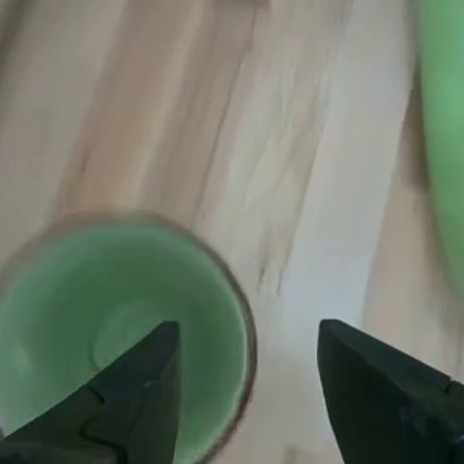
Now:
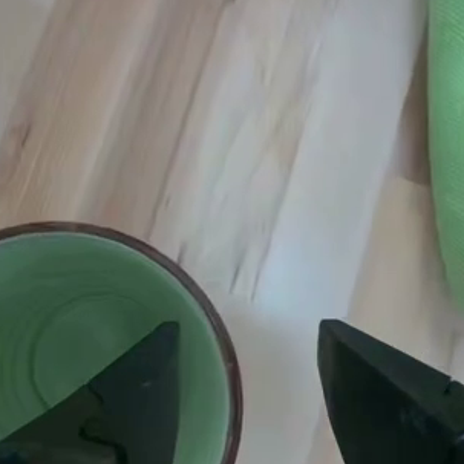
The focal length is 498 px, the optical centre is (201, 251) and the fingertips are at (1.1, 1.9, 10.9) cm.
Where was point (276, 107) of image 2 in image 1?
[293, 133]
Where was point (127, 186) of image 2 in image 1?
[170, 199]
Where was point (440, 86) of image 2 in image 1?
[432, 104]
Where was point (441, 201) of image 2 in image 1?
[440, 204]
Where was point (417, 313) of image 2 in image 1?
[426, 305]
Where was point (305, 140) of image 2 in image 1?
[319, 158]
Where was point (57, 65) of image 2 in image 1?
[109, 106]
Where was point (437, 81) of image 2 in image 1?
[430, 101]
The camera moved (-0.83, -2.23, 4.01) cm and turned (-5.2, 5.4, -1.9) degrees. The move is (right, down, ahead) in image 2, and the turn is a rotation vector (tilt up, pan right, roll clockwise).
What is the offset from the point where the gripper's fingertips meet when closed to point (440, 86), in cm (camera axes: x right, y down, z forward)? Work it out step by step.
Match in image 1: (432, 104)
Lens distortion: small
Without the rotation = (432, 104) rotated by (5.2, -5.4, 1.9) degrees = (389, 67)
Shift in x = 389 - 440 = -51 px
Pixels from centre = 389 - 201 = 188 px
Depth = (focal length · move right - pixels from centre · move ahead) / shift = (498 · (-0.83) - 188 · 4.01) / (-51) = (-413.34 - 753.88) / (-51) = -1167.22 / (-51) = 22.9 cm
Right of the camera ≈ 11.1 cm
Down from the camera ≈ -7.7 cm
From the fingertips = (right, down, depth) - fingertips = (11.1, -7.7, 22.9) - (1.1, 1.9, 10.9) = (10.0, -9.6, 12.0) cm
Between the fingers? no
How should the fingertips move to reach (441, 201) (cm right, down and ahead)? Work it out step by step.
Match in image 1: (440, 204)
Lens distortion: small
Without the rotation = (440, 204) rotated by (5.2, -5.4, 1.9) degrees = (389, 168)
Shift in x = 389 - 441 = -52 px
Pixels from centre = 389 - 201 = 188 px
Depth = (focal length · move right - pixels from centre · move ahead) / shift = (498 · (-0.83) - 188 · 4.01) / (-52) = (-413.34 - 753.88) / (-52) = -1167.22 / (-52) = 22.4 cm
Right of the camera = (x - centre x) · depth / focal length = (441 - 201) · 22.4 / 498 = 10.8 cm
Down from the camera = (y - centre y) · depth / focal length = (201 - 251) · 22.4 / 498 = -2.2 cm
From the fingertips = (right, down, depth) - fingertips = (10.8, -2.2, 22.4) - (1.1, 1.9, 10.9) = (9.7, -4.1, 11.5) cm
Between the fingers? no
